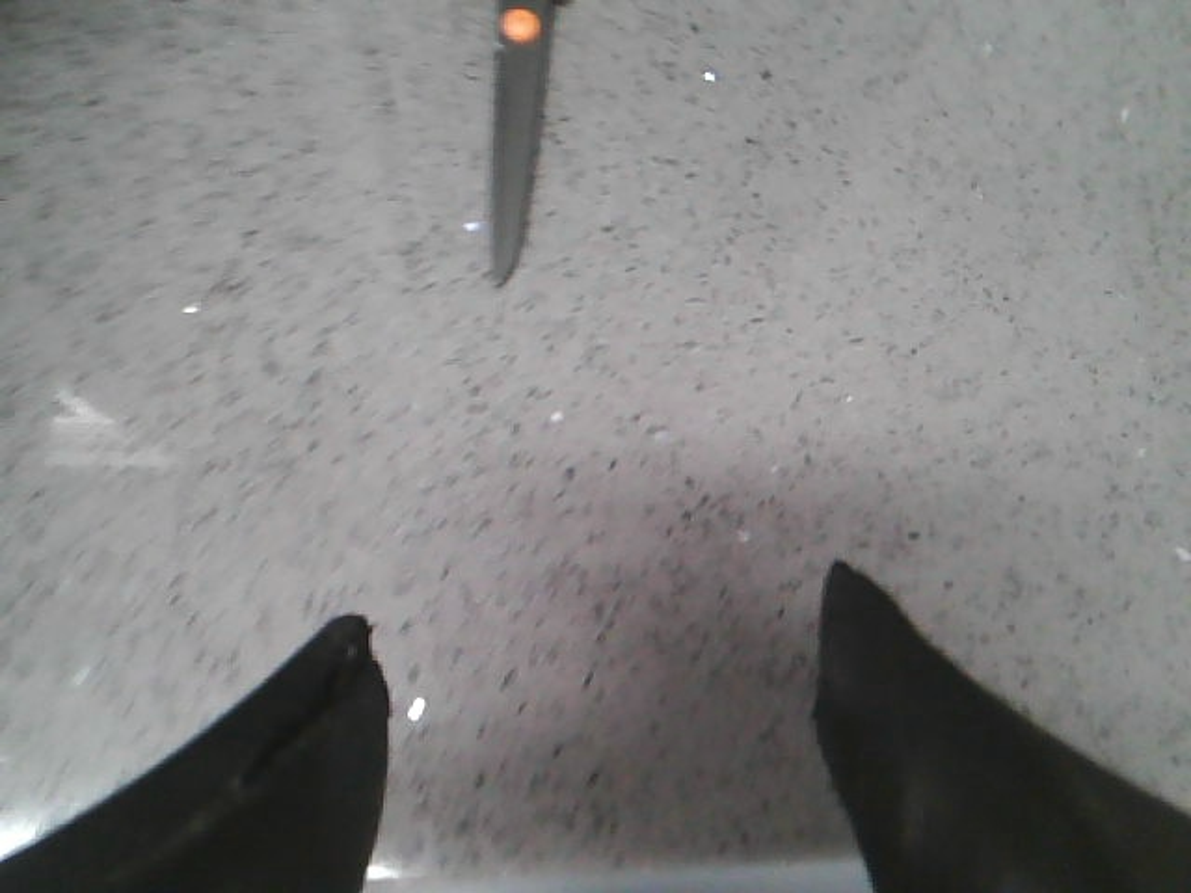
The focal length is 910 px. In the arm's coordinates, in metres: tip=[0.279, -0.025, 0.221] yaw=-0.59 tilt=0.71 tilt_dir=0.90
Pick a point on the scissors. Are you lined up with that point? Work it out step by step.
Scissors: pixel (523, 97)
Going straight down, the gripper lands at: (581, 714)
Error right in the image ≈ -0.015 m
Error up in the image ≈ 0.173 m
Image right, in the arm's axes = (cos(yaw), sin(yaw)) = (cos(-0.59), sin(-0.59)) = (0.831, -0.556)
Image up, in the arm's axes = (-sin(yaw), cos(yaw)) = (0.556, 0.831)
Move = error right × image right + error up × image up = -0.015 × (0.831, -0.556) + 0.173 × (0.556, 0.831) = (0.084, 0.152) m
Goal = tip + move = (0.279, -0.025) + (0.084, 0.152) = (0.363, 0.127) m
Length of the move = √(0.084² + 0.152²) = 0.174 m
Lined up (within 0.02 m)? 0.174 ≥ 0.02, so no
